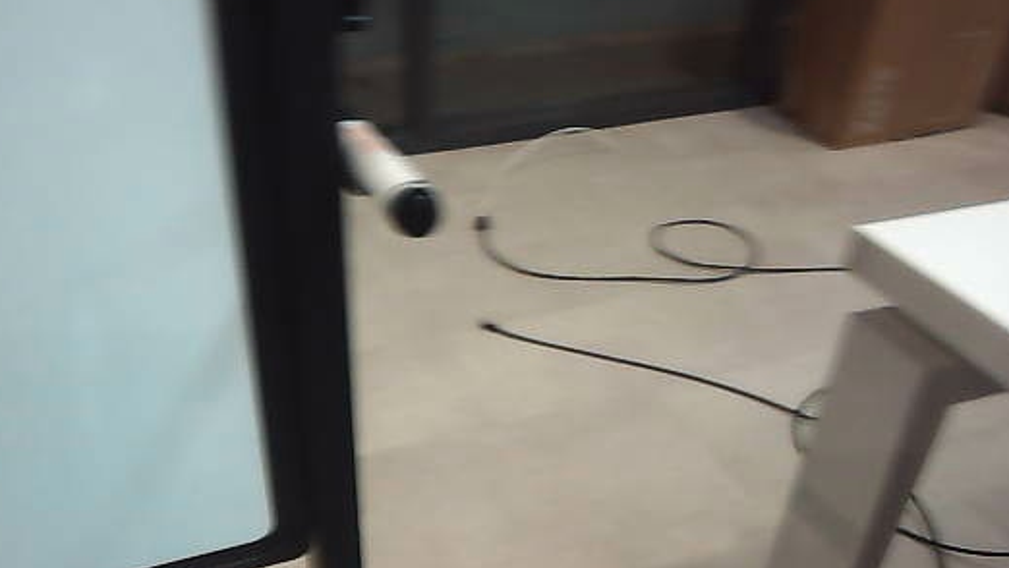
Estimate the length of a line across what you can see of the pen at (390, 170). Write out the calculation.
Actual span ≈ 1.8 cm
Edges: (366, 196), (404, 157)
Span in pixels = sqrt((404 - 366)^2 + (196 - 157)^2) = 54 px
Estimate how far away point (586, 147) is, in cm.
252.8
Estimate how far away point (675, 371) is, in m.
1.636
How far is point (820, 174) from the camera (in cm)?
235.3
